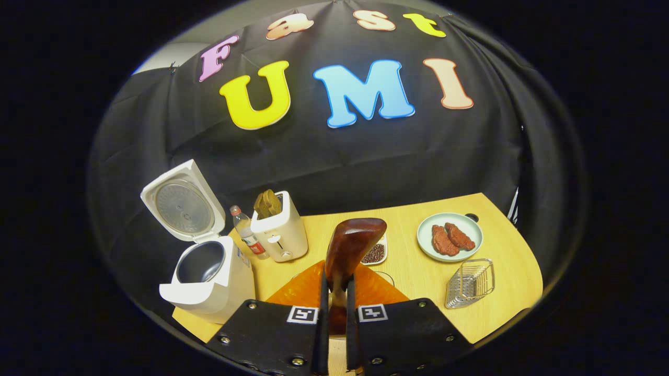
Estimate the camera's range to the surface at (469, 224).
0.389 meters
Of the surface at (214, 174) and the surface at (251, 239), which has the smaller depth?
the surface at (251, 239)
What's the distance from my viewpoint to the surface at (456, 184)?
0.647 meters
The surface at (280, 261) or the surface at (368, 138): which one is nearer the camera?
the surface at (280, 261)
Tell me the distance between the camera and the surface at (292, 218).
0.463 meters
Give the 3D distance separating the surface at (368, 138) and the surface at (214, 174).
0.736 meters
